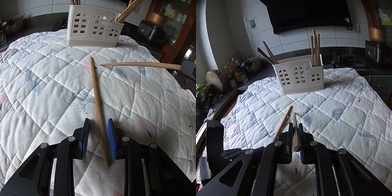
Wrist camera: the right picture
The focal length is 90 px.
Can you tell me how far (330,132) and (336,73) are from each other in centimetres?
39.0

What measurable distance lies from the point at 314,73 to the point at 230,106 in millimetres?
716

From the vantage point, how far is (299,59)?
376 millimetres

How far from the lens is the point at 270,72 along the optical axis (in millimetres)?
871

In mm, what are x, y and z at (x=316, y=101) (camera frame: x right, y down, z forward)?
(84, 14, 331)

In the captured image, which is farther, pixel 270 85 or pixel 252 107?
pixel 270 85

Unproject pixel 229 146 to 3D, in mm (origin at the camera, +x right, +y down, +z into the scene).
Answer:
(-224, 166, 231)

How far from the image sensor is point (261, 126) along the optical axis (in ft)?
0.948

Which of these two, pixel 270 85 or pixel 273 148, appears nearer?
pixel 273 148

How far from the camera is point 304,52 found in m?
1.004

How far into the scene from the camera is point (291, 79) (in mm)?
371

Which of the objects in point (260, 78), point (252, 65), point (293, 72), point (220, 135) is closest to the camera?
point (220, 135)

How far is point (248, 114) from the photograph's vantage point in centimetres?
36.0

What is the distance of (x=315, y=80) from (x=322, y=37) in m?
0.855

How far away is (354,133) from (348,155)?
0.189 metres

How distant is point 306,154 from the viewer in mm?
66

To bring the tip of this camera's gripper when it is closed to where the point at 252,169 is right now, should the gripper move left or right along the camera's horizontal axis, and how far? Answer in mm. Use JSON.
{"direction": "left", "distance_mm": 32}

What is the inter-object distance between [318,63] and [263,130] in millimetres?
302

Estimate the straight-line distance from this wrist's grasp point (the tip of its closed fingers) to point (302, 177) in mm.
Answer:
123

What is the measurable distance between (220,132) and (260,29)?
123.6cm

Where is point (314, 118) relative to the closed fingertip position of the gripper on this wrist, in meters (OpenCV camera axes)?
(0.060, 0.018, 0.145)

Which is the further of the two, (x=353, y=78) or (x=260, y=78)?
(x=260, y=78)

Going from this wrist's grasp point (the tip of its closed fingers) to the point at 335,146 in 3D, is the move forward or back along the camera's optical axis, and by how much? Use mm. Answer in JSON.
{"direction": "forward", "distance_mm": 55}

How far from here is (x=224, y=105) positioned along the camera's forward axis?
1.954 ft

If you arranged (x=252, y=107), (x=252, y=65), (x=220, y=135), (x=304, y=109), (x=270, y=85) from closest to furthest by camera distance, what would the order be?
(x=220, y=135), (x=304, y=109), (x=252, y=107), (x=270, y=85), (x=252, y=65)

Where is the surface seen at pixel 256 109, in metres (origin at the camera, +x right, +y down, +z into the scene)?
(-0.162, 0.048, 0.374)

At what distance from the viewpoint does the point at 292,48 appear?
100.8cm
